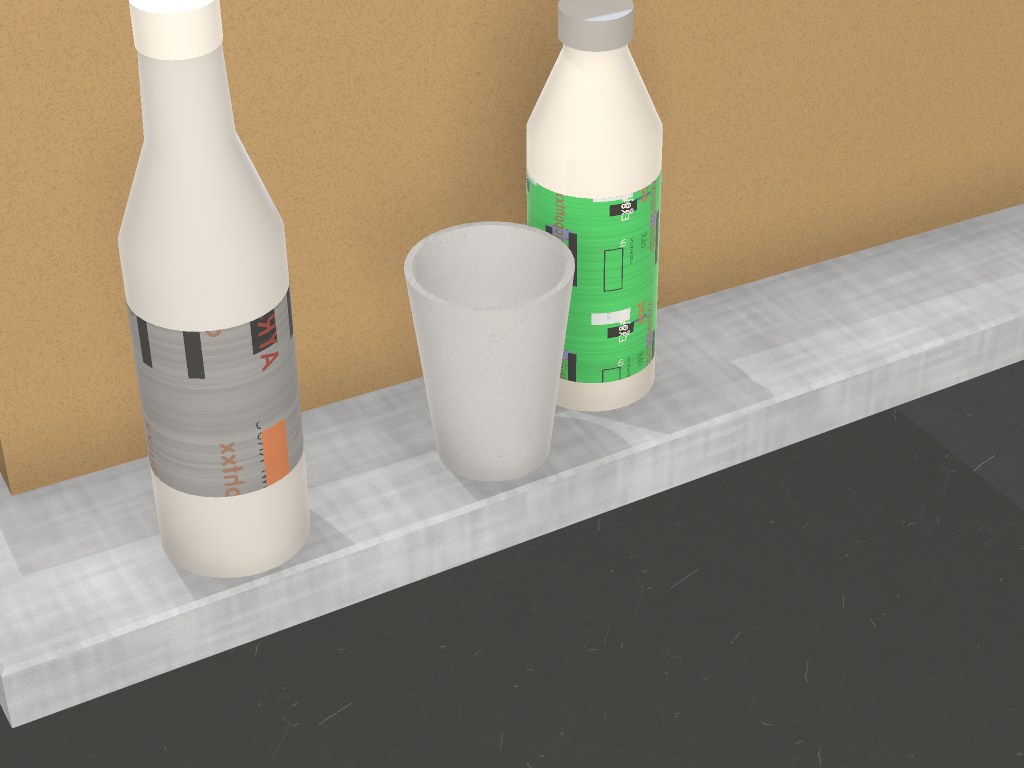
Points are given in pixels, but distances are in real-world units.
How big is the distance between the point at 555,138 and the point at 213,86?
0.17 meters

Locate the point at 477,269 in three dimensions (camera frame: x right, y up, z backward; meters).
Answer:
(-0.014, 0.047, -0.836)

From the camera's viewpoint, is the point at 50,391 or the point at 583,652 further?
the point at 583,652

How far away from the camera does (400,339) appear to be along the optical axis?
2.890ft

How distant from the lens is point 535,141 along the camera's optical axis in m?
0.82

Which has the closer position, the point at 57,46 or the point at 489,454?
the point at 57,46

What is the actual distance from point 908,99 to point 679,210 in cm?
12.6

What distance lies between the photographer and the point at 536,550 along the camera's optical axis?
2032 mm

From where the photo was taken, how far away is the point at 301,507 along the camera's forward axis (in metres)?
0.79

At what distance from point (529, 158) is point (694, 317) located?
5.78 inches

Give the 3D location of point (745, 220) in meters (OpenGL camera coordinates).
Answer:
(0.108, 0.076, -0.937)

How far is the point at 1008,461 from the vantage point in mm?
2144

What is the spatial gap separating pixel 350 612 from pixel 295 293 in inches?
45.18

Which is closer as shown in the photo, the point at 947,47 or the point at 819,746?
the point at 947,47

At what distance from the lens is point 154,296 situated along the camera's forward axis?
28.20 inches

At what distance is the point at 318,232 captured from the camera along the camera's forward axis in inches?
32.77

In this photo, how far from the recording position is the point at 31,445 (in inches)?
32.38
